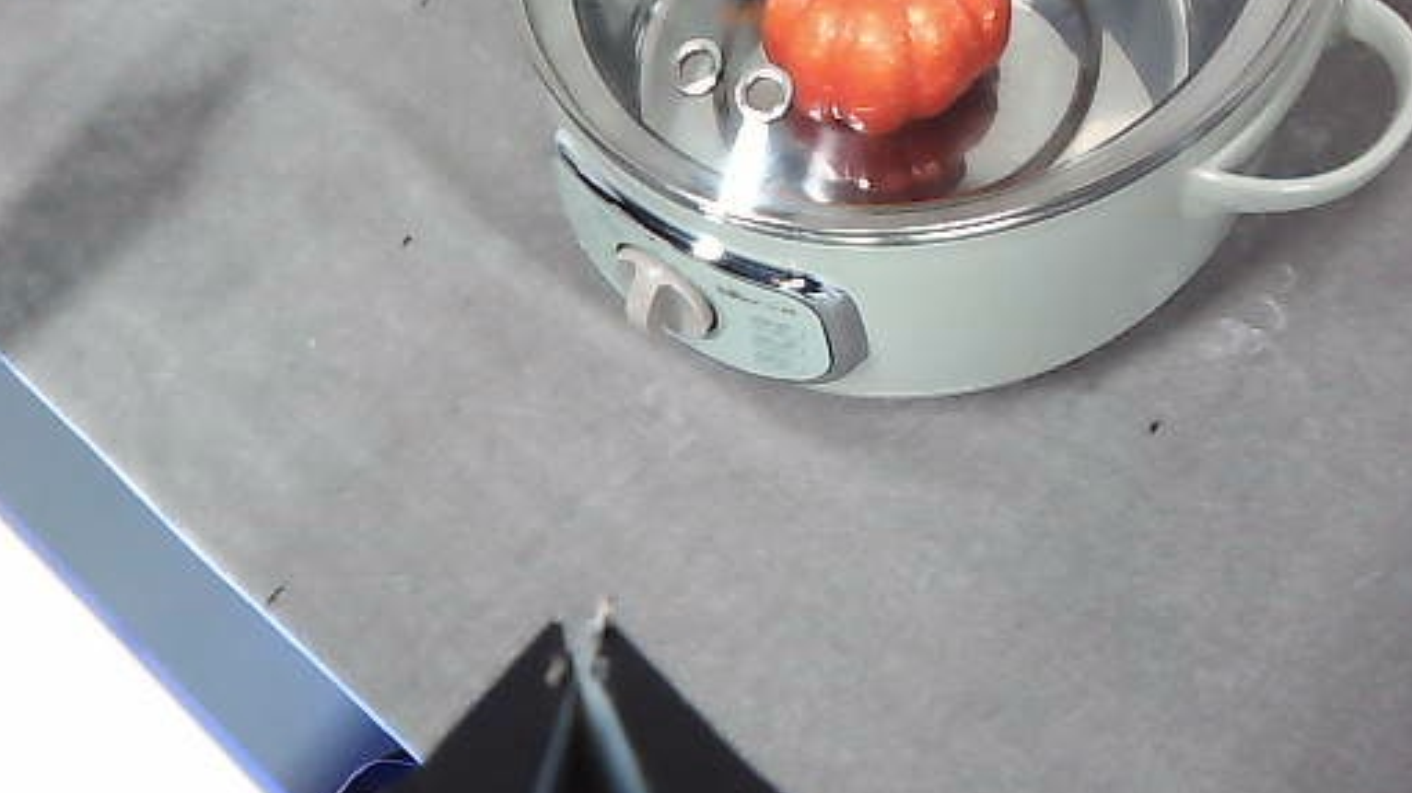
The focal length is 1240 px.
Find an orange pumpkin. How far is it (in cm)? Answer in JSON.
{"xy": [885, 17], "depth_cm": 39.2}
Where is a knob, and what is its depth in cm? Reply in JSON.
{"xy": [664, 299], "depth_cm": 39.3}
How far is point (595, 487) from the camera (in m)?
0.473
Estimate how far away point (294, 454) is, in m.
0.508
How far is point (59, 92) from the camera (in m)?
0.606
